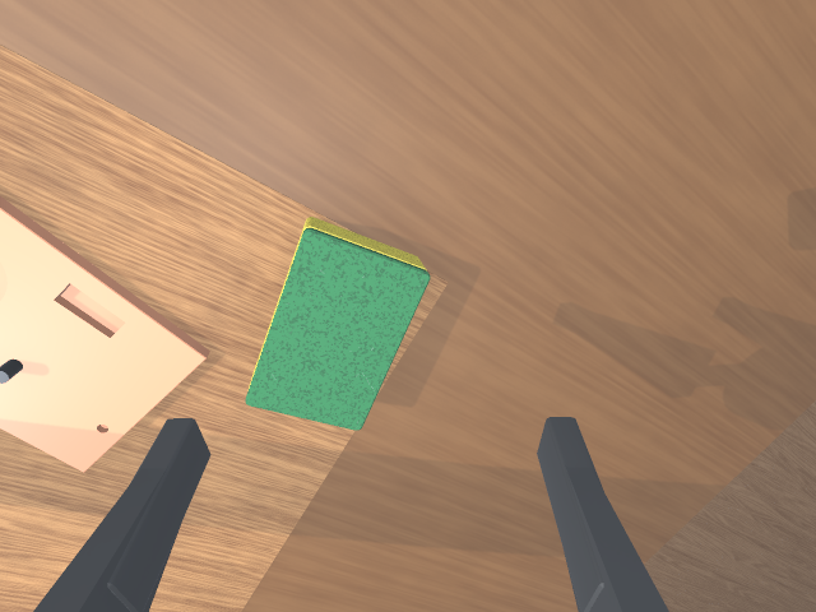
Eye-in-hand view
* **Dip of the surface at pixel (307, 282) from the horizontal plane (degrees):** 0°
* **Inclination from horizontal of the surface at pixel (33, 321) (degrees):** 0°
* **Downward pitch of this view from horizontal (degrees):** 65°
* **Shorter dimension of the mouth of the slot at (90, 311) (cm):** 1.3 centimeters
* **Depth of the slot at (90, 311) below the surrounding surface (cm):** 0.6 centimeters
